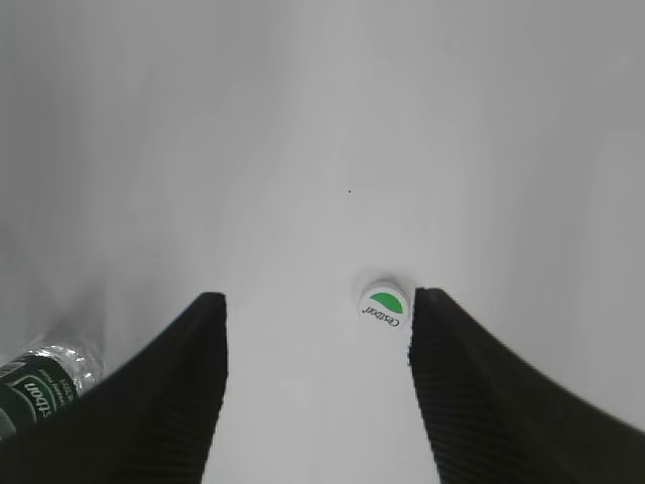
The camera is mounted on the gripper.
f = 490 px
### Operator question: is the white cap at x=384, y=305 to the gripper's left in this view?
no

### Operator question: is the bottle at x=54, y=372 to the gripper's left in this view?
yes

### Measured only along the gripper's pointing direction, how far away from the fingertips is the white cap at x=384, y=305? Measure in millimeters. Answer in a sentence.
In the pointing direction, the distance still to close between the jaws and the white cap at x=384, y=305 is 156 millimeters.

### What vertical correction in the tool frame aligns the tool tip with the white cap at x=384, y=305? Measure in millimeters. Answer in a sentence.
The up/down offset of the white cap at x=384, y=305 from the tool axis, in the tool frame, is 99 millimeters down.

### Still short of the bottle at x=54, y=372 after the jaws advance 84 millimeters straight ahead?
yes

